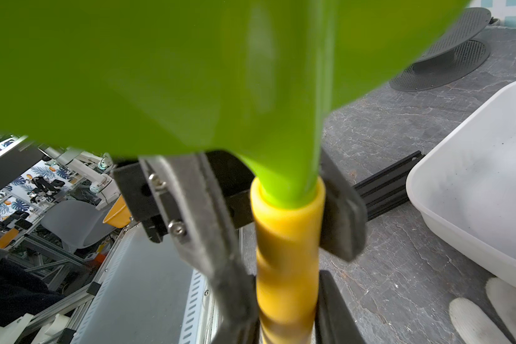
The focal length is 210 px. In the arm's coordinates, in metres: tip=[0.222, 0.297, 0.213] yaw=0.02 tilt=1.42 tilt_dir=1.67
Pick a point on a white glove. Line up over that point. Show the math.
White glove: at (509, 307)
Spot straight below the gripper: below the image
Error right in the image ≈ 0.127 m
Error up in the image ≈ 0.042 m
Image right, in the arm's axes = (cos(yaw), sin(yaw)) = (cos(0.02), sin(0.02)) = (1.000, 0.020)
Image up, in the arm's axes = (-sin(yaw), cos(yaw)) = (-0.020, 1.000)
Move = error right · image right + error up · image up = 0.127 · (1.000, 0.020) + 0.042 · (-0.020, 1.000) = (0.126, 0.045) m
Target = tip + move = (0.222, 0.297) + (0.126, 0.045) = (0.348, 0.342) m
Distance to move = √(0.126² + 0.045²) = 0.134 m
Lined up before the move (within 0.02 m)? 0.134 ≥ 0.02, so no
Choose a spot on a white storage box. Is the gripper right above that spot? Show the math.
White storage box: at (499, 187)
Spot straight below the gripper: below the image
Error right in the image ≈ 0.199 m
Error up in the image ≈ 0.158 m
Image right, in the arm's axes = (cos(yaw), sin(yaw)) = (cos(0.02), sin(0.02)) = (1.000, 0.020)
Image up, in the arm's axes = (-sin(yaw), cos(yaw)) = (-0.020, 1.000)
Move = error right · image right + error up · image up = 0.199 · (1.000, 0.020) + 0.158 · (-0.020, 1.000) = (0.196, 0.162) m
Target = tip + move = (0.222, 0.297) + (0.196, 0.162) = (0.418, 0.459) m
Distance to move = √(0.196² + 0.162²) = 0.254 m
Lined up (within 0.02 m)? 0.254 ≥ 0.02, so no
